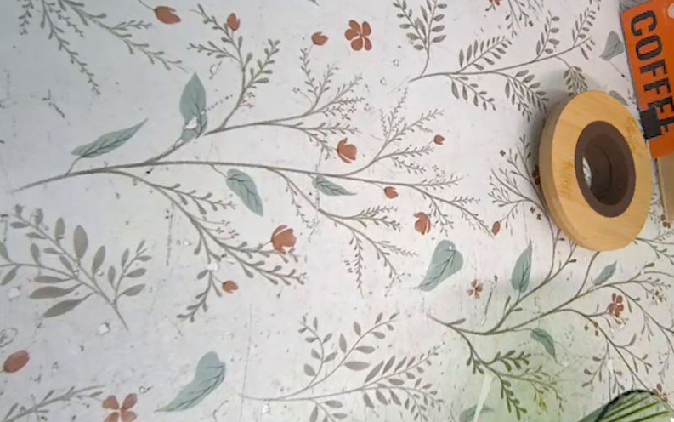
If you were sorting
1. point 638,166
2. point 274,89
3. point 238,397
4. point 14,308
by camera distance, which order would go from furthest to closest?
point 638,166 > point 274,89 > point 238,397 > point 14,308

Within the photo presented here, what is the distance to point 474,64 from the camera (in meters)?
0.34

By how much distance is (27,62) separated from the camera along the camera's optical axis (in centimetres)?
25.1

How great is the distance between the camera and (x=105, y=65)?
261mm

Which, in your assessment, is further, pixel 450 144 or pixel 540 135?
pixel 540 135

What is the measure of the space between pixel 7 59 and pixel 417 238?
18.9cm

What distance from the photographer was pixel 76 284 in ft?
0.82

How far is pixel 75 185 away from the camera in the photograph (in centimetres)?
25.3

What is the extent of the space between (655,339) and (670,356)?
0.068 ft

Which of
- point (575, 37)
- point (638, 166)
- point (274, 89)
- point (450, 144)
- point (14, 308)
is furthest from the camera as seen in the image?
point (575, 37)

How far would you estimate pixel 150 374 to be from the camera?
256mm

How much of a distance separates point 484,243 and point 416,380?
8.4 centimetres

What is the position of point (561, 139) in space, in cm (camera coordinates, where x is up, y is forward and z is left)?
(4.1, 33.0, -13.9)

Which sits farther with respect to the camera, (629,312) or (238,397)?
(629,312)

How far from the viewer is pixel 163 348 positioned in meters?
0.26

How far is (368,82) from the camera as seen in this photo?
1.015 ft

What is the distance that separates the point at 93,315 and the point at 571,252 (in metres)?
0.27

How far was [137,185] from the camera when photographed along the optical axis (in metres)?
0.26

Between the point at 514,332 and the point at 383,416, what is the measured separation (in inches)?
3.72

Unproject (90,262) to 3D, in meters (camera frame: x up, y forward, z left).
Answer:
(-0.018, 0.252, 0.090)

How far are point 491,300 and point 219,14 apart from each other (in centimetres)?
20.2

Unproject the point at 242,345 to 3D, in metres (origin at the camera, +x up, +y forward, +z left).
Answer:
(-0.054, 0.271, 0.037)

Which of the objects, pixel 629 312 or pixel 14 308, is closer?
pixel 14 308
